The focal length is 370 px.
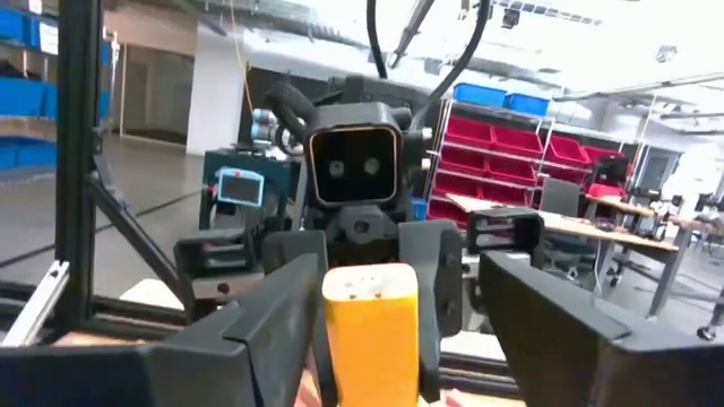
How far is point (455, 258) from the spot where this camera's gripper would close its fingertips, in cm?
7.0

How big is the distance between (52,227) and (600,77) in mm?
5961

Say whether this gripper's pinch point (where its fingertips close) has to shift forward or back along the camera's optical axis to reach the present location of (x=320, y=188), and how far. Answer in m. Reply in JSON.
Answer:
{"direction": "forward", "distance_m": 0.086}

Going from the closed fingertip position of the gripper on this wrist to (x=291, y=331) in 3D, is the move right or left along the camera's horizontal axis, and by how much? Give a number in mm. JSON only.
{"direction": "left", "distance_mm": 26}

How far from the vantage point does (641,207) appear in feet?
11.171

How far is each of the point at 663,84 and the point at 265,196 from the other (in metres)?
4.911

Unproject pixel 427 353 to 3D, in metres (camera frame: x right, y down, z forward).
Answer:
(0.019, 0.044, 0.107)

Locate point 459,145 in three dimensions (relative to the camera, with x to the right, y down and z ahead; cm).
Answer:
(106.0, -66.0, 402.6)

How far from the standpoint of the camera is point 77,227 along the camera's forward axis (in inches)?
19.09

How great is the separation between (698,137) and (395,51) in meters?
3.879

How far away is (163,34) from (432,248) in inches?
231.87

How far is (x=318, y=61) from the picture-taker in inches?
199.41

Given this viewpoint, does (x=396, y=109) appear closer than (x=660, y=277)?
Yes

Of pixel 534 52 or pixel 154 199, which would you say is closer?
pixel 154 199

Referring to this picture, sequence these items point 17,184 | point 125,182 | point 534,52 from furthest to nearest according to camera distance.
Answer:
1. point 534,52
2. point 125,182
3. point 17,184

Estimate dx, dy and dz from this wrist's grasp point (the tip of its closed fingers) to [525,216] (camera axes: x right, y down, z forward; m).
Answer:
(0.075, -0.012, 0.083)

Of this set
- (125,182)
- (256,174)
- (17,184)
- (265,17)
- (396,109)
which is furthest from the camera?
(265,17)

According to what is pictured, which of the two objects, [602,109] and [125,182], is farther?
[602,109]

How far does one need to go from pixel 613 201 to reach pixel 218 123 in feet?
16.195

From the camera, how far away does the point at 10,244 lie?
94.89 inches

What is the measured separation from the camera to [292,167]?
8.452ft

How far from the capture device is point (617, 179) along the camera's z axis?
412.9cm

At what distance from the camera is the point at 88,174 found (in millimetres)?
471

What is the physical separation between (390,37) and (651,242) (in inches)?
145.39

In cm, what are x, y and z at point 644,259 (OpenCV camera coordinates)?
(278.5, 54.0, 358.9)

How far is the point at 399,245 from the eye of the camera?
164mm

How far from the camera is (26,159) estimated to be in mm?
3396
